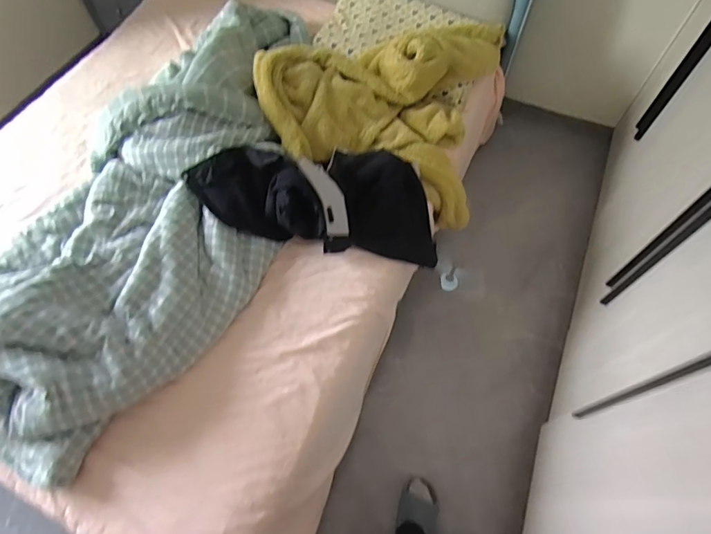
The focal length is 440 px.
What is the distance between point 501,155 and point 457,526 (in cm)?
141.6

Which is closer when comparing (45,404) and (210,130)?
(45,404)

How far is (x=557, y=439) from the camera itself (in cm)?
122.3

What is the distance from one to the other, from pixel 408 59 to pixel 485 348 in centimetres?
108.6

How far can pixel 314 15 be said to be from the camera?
1712mm

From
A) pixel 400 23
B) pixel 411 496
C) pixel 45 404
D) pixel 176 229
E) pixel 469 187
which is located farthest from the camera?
pixel 469 187

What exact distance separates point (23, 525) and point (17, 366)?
0.760 metres

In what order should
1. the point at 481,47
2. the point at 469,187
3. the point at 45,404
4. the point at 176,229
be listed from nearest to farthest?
the point at 45,404, the point at 176,229, the point at 481,47, the point at 469,187

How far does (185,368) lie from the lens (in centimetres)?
107.4

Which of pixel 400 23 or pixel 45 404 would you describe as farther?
pixel 400 23

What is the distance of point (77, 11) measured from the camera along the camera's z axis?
2.158 metres

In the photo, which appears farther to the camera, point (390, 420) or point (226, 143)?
point (390, 420)

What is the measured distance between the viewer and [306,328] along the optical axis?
114.8 cm

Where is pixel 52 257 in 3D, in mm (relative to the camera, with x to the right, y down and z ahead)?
(-820, -25, 1179)

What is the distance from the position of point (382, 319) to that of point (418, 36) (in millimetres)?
909

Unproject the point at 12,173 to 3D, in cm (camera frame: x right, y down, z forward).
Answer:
(-124.6, -34.0, 157.9)

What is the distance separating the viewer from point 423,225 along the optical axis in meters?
1.284

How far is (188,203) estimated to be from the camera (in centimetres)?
123.1

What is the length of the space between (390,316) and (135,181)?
857mm

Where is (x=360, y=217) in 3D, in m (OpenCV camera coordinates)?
(0.015, -0.144, 1.265)

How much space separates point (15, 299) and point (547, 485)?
1.435 metres

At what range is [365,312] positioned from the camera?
3.935ft

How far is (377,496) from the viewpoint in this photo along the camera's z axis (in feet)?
4.794
